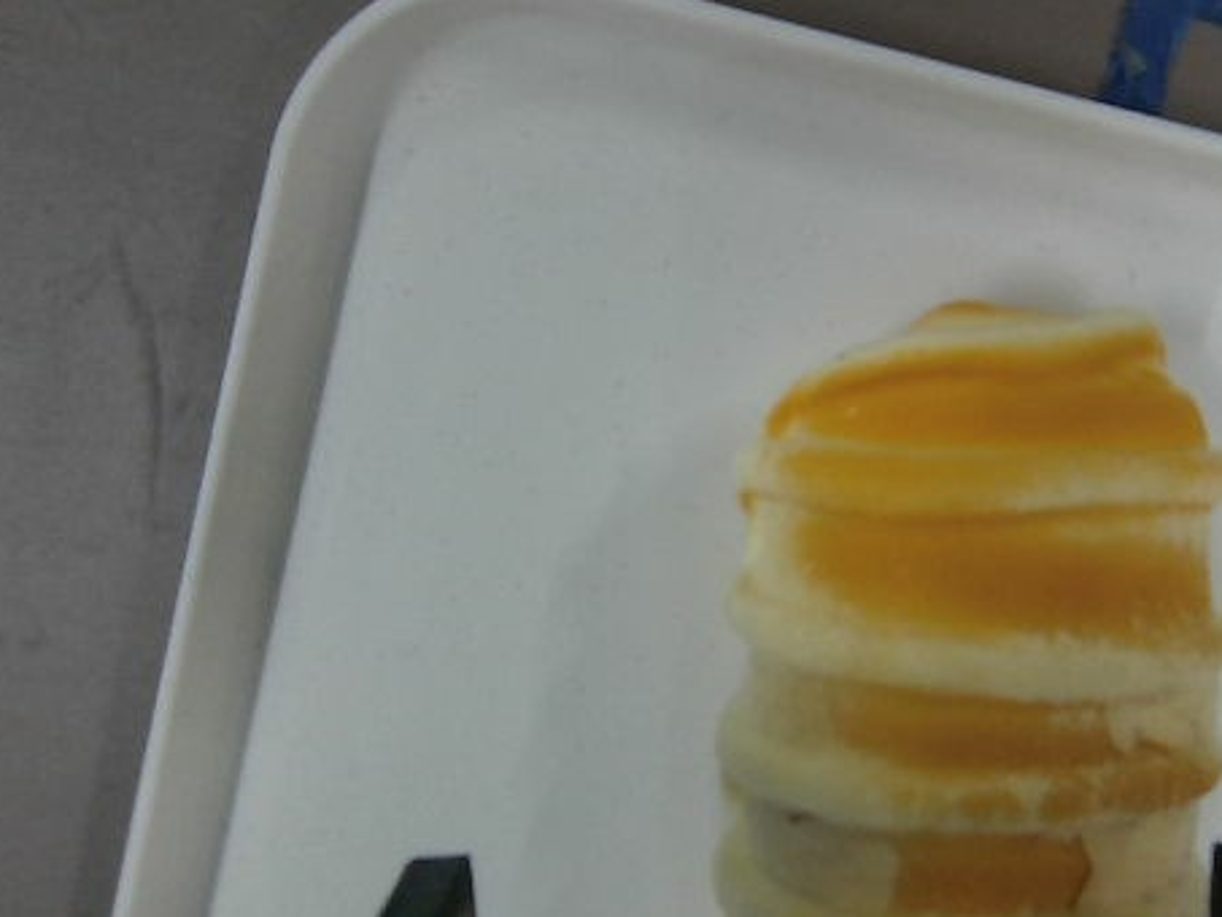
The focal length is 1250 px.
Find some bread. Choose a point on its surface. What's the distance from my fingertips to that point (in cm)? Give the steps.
Where the fingertips would meet: at (834, 884), depth ≈ 16.0 cm
Bread: at (980, 702), depth ≈ 14.8 cm
Forward = object depth − fingertip depth = 14.8 − 16.0 = -1.2 cm
Right of the fingertips ≈ 1.6 cm
Down from the fingertips ≈ -2.6 cm
Total distance = √(forward² + right² + down²) = √((-1.2)² + 1.6² + (-2.6)²) = 3.3 cm
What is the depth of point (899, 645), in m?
0.149
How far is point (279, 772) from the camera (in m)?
0.190
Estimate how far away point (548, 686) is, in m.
0.189
